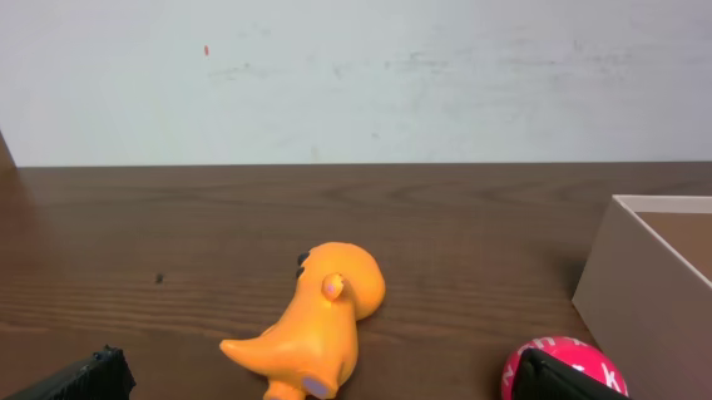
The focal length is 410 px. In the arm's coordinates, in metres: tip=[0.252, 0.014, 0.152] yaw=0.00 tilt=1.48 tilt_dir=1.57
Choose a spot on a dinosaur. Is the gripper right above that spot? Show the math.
Dinosaur: at (317, 320)
Going straight down, the gripper lands: below the picture
Error right in the picture ≈ 0.001 m
Error up in the picture ≈ 0.123 m
Picture right, in the arm's axes = (cos(yaw), sin(yaw)) = (cos(0.00), sin(0.00)) = (1.000, 0.000)
Picture up, in the arm's axes = (-sin(yaw), cos(yaw)) = (0.000, 1.000)
Move = error right * picture right + error up * picture up = 0.001 * (1.000, 0.000) + 0.123 * (0.000, 1.000) = (0.001, 0.123) m
Goal = tip + move = (0.252, 0.014) + (0.001, 0.123) = (0.253, 0.137) m
Distance to move = sqrt(0.001^2 + 0.123^2) = 0.123 m
Lined up (within 0.02 m)? 0.123 >= 0.02, so no
